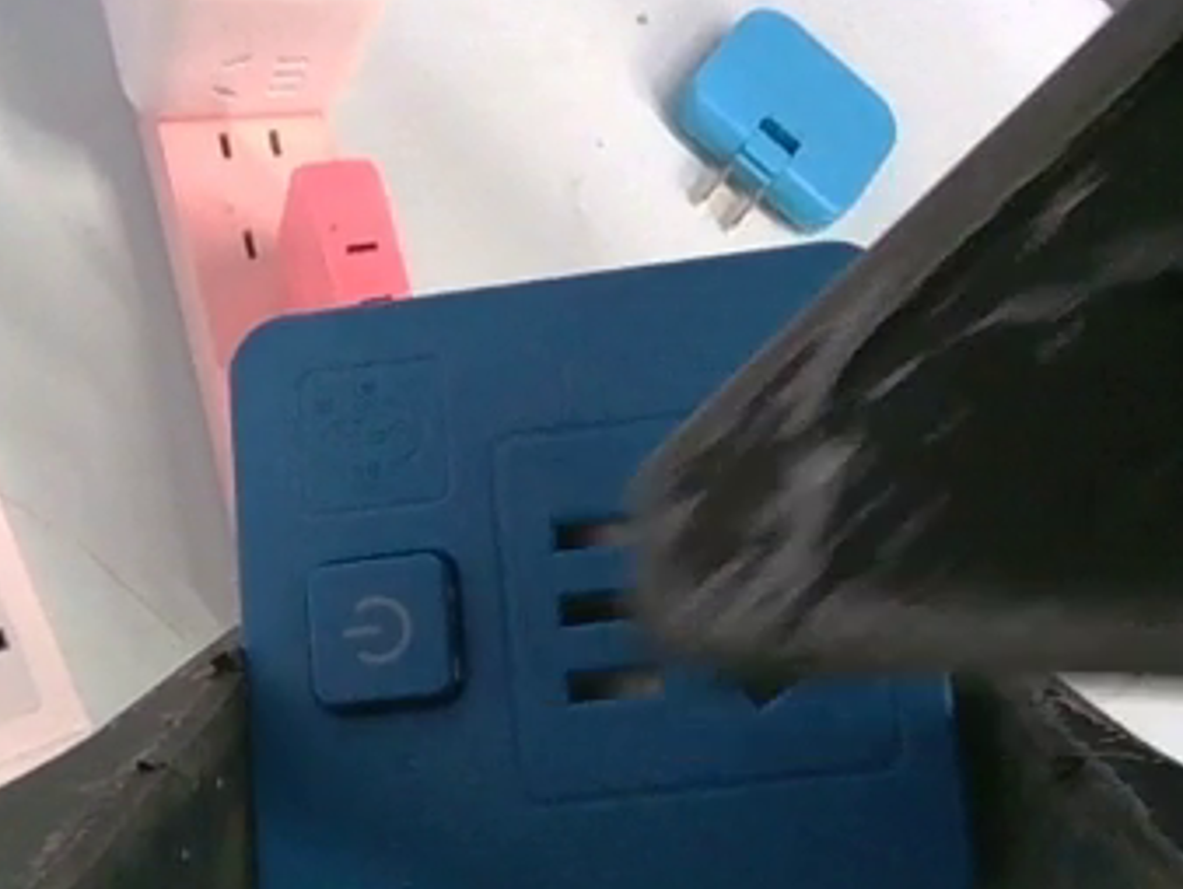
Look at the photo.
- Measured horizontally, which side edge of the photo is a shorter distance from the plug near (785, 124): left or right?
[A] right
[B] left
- [A]
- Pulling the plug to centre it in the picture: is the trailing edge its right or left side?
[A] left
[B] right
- [B]
